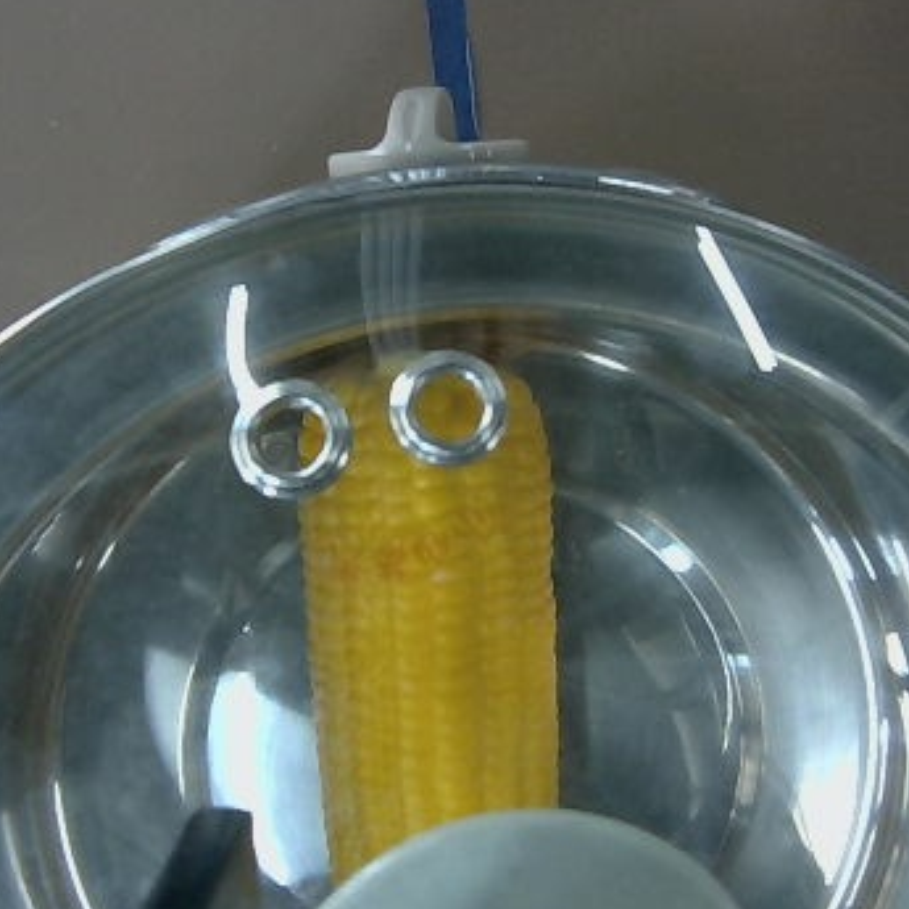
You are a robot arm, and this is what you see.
[request] my fingertips and the corn at [430, 617], less than 4 centimetres apart? True or false?
[reply] false
[request] my fingertips and the lid at [860, 596], less than 6 centimetres apart? True or false?
[reply] false
